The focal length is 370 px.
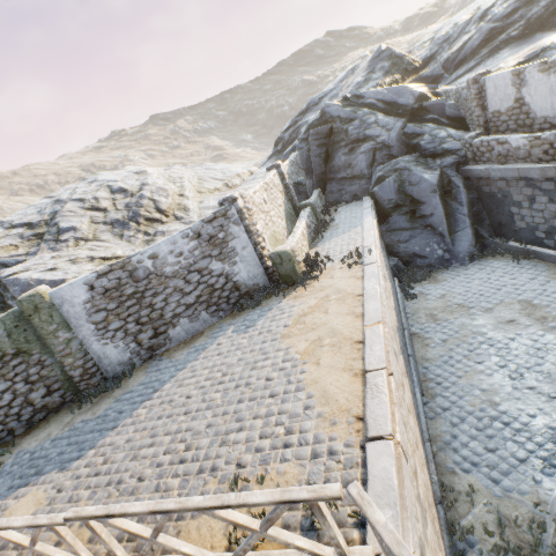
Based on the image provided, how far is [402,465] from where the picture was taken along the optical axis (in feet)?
15.2

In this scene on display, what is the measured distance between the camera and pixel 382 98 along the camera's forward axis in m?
18.1

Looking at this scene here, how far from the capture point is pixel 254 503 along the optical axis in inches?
141

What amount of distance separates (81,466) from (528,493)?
8.64m

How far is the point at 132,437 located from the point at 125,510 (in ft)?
12.6

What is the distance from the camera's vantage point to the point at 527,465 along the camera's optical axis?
284 inches

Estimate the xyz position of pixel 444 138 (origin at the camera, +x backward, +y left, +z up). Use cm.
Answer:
(-1618, -733, 617)

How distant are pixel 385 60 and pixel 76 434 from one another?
2537 centimetres

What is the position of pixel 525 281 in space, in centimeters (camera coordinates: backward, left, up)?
(-1239, -835, -10)

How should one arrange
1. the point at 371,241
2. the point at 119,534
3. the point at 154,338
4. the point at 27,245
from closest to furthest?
1. the point at 119,534
2. the point at 154,338
3. the point at 371,241
4. the point at 27,245

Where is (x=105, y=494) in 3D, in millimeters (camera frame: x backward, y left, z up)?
(-6468, 2993, -3750)

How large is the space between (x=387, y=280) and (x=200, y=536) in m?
9.13

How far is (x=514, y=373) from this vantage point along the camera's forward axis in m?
9.24

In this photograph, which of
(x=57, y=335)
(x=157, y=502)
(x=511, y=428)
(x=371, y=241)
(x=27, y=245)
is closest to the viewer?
(x=157, y=502)

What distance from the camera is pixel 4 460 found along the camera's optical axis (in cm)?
915

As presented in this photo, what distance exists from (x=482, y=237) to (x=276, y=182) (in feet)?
29.1

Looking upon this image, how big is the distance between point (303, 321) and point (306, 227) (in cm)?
651

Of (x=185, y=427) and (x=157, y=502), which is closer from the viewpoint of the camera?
(x=157, y=502)

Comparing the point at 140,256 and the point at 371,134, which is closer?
the point at 140,256

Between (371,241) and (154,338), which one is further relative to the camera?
(371,241)

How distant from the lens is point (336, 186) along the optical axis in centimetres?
1928

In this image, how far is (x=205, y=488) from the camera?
18.5 ft

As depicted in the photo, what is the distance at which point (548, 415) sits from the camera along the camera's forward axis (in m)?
7.92
